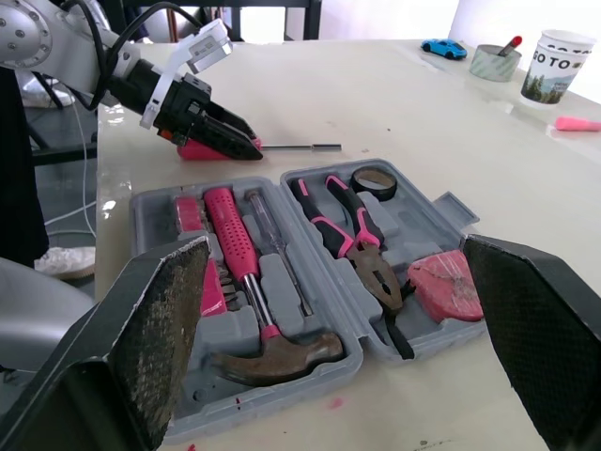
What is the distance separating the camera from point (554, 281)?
6.7cm

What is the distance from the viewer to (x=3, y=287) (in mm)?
338

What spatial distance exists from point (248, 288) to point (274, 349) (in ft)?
0.162

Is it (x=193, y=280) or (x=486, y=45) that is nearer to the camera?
(x=193, y=280)

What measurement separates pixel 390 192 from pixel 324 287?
0.444 feet

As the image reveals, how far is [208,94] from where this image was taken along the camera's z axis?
0.349 metres

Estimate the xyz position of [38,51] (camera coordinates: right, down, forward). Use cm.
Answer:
(-21.1, -13.8, 29.2)

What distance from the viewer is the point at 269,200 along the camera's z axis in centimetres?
31.9

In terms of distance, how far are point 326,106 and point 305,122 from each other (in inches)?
2.45

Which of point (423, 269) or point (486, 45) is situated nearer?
point (423, 269)

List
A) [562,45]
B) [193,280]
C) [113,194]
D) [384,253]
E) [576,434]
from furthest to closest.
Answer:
[562,45] → [113,194] → [384,253] → [193,280] → [576,434]

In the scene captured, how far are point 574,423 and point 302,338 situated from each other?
17.9cm

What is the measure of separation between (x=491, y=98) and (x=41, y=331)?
69.4 cm

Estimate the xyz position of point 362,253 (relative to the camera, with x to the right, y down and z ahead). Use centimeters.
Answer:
(4.6, 2.2, 28.0)

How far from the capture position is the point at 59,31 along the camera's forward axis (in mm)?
293

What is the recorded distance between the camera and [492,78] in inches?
25.87

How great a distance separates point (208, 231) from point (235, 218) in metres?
0.024

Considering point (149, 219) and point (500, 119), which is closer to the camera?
point (149, 219)

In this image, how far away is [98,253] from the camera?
0.284m

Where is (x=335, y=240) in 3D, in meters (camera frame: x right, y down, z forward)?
(0.026, 0.013, 0.286)

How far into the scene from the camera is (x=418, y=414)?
207 millimetres

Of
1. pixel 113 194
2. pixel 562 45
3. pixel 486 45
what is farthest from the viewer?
pixel 486 45

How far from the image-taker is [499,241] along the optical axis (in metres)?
0.089
